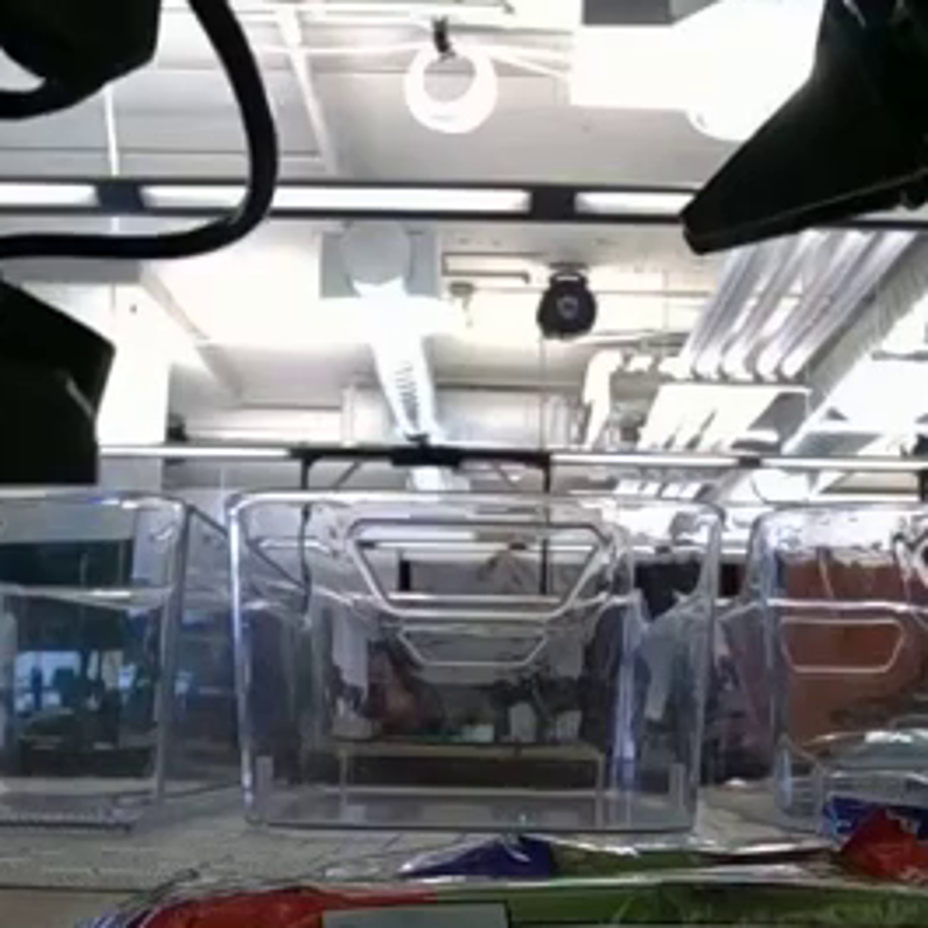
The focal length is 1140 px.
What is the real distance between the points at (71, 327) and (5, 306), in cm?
1.8
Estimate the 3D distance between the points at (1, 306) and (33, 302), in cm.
0.9
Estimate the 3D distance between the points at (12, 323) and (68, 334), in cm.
1.5
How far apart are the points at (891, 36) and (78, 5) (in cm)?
23.8
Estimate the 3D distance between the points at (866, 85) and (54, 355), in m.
0.265
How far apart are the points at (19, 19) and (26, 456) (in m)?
0.078
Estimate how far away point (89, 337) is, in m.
0.288
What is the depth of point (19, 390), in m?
0.199
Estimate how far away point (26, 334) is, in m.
0.274
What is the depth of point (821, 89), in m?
0.352
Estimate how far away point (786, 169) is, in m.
0.364
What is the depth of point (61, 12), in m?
0.202
